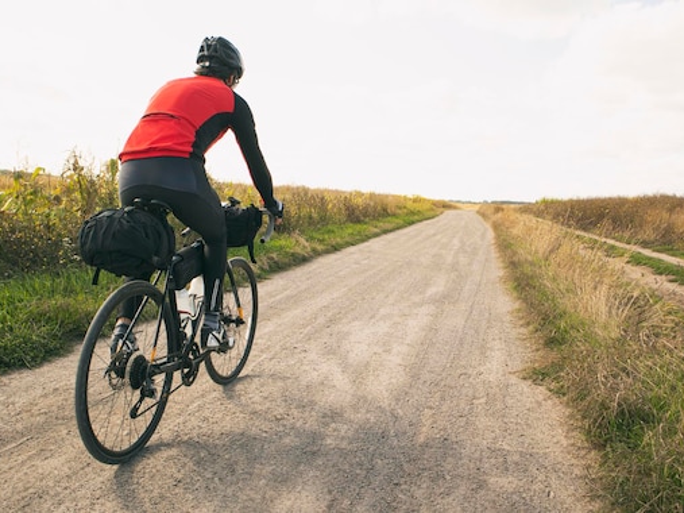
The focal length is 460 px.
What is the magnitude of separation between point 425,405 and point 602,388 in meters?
1.28

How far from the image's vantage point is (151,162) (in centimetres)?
268

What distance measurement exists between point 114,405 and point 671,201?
2783 cm

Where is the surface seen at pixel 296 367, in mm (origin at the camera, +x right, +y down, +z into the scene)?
(-421, 1023, 4204)

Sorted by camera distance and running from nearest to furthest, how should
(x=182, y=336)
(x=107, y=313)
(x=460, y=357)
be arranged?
1. (x=107, y=313)
2. (x=182, y=336)
3. (x=460, y=357)

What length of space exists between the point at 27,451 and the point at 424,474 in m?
2.28

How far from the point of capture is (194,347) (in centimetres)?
322

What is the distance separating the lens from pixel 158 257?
261 centimetres

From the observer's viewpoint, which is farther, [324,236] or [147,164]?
[324,236]

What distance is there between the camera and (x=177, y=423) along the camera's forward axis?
309cm

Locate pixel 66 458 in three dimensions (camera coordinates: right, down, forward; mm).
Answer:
(-1557, 1141, 2602)

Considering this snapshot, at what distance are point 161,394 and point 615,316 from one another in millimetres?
4346

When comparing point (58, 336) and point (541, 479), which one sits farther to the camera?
point (58, 336)

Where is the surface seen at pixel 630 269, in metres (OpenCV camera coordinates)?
(6.86, 0.31, 10.79)

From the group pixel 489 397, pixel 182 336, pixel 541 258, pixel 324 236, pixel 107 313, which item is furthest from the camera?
pixel 324 236

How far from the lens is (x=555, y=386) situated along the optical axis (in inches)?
154

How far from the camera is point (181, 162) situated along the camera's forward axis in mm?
2723

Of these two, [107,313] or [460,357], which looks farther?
[460,357]

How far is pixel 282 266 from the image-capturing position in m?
9.22

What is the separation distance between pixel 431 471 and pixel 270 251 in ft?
24.2

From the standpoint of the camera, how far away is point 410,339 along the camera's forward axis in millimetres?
5261

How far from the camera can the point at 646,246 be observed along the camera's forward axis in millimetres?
16977

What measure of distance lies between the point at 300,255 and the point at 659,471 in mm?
8283
